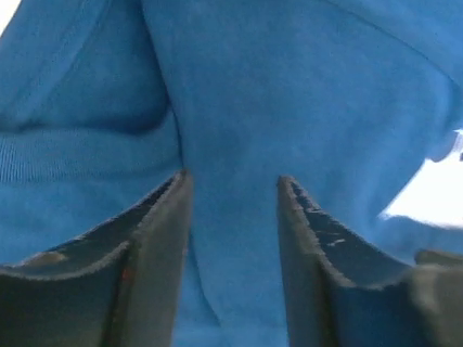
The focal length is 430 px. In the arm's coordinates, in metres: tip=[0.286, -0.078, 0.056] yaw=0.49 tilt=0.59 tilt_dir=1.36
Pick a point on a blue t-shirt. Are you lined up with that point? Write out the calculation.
Blue t-shirt: pixel (245, 27)
Spot straight below the gripper: (198, 135)
Gap right in the image ≈ 0.021 m
Gap up in the image ≈ 0.044 m
Image right, in the arm's axes = (cos(yaw), sin(yaw)) = (cos(0.49), sin(0.49)) = (0.882, 0.471)
Image up, in the arm's axes = (-sin(yaw), cos(yaw)) = (-0.471, 0.882)
Move = gap right * image right + gap up * image up = 0.021 * (0.882, 0.471) + 0.044 * (-0.471, 0.882) = (-0.002, 0.049) m
New position = tip + move = (0.286, -0.078) + (-0.002, 0.049) = (0.284, -0.029) m
Distance to move = sqrt((-0.002)^2 + 0.049^2) = 0.049 m
Lined up (within 0.02 m)? 0.049 >= 0.02, so no
